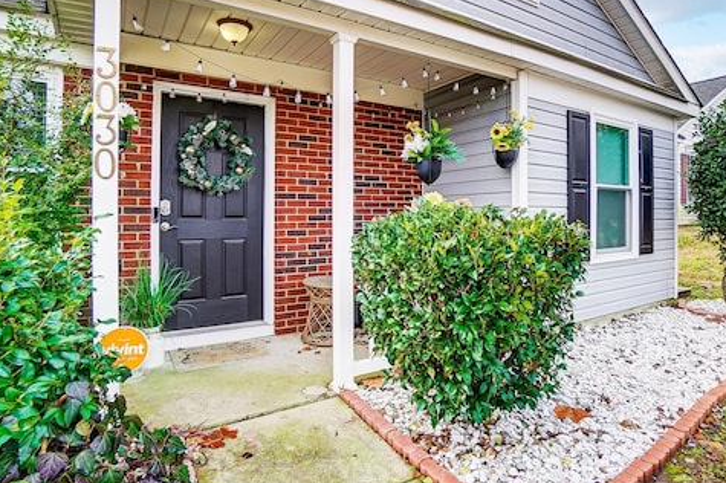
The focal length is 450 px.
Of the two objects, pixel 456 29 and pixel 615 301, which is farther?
pixel 615 301

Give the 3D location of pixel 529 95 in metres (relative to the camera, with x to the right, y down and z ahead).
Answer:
(1.57, -1.38, 3.97)

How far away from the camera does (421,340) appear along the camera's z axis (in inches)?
89.4

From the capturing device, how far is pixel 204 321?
13.7 feet

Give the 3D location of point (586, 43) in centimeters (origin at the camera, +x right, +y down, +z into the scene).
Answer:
(243, -216, 450)

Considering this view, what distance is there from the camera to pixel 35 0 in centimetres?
336

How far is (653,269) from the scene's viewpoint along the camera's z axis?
17.4ft

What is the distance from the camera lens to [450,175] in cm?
469

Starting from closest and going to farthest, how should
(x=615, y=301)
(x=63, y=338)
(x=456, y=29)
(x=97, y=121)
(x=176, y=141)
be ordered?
(x=63, y=338), (x=97, y=121), (x=456, y=29), (x=176, y=141), (x=615, y=301)

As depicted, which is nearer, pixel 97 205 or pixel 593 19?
pixel 97 205

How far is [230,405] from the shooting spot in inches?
115

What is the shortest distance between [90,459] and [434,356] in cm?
140

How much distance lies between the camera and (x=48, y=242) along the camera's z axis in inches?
110

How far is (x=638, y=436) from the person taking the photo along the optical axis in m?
2.43

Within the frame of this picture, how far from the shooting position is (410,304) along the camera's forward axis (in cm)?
233

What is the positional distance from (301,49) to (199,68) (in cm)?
85

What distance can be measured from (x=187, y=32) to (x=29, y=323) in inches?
110

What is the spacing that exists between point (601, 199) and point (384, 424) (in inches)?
144

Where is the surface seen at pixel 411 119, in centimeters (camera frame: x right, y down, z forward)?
(57, -138, 492)

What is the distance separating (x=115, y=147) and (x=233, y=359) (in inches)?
77.9

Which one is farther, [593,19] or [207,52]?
[593,19]

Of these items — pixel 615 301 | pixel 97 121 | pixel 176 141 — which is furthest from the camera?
pixel 615 301

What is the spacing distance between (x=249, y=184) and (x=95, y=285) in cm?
199
